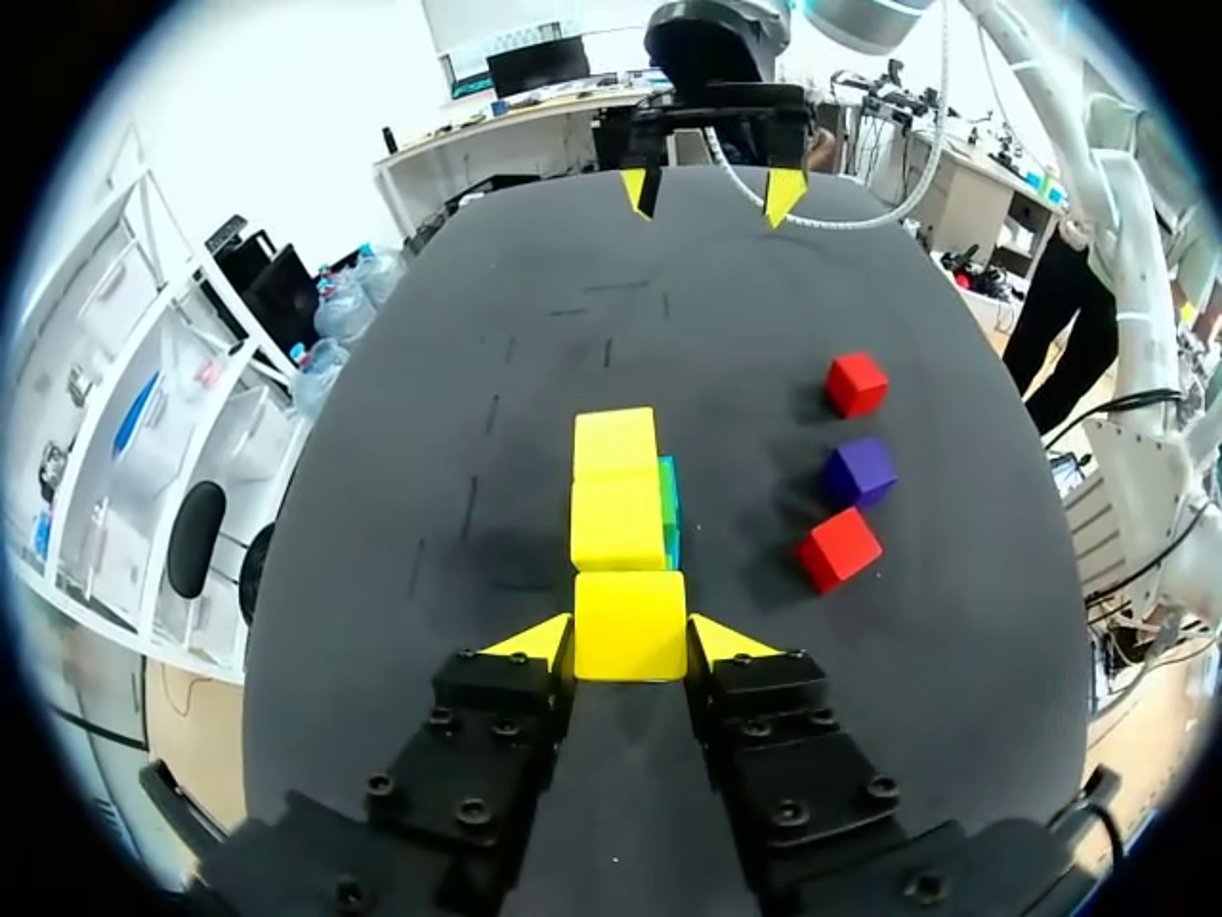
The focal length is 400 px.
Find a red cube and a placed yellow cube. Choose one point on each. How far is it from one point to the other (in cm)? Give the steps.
Red cube: at (842, 545), depth ~ 17.6 cm
Placed yellow cube: at (613, 440), depth ~ 15.0 cm
Difference across the image ~ 12.1 cm
Depth difference = 17.6 - 15.0 = 2.6 cm
Total distance = sqrt(difference across the image**2 + depth difference**2) = sqrt(12.1**2 + 2.6**2) = 12.4 cm
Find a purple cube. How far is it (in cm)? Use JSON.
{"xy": [860, 476], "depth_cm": 19.2}
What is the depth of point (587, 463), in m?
0.15
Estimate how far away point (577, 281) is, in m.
0.36
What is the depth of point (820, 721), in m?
0.06
